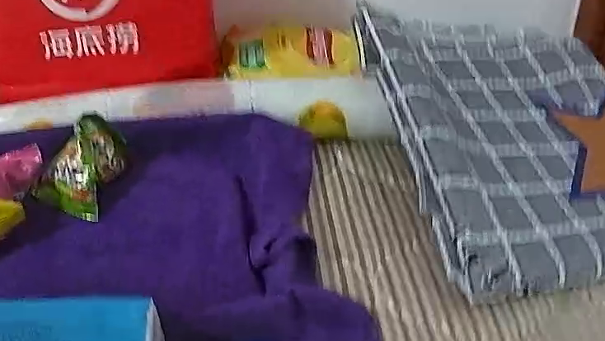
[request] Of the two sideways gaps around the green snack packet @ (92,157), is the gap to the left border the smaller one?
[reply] Yes.
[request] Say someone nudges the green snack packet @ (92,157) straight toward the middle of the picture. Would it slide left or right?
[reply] Right.
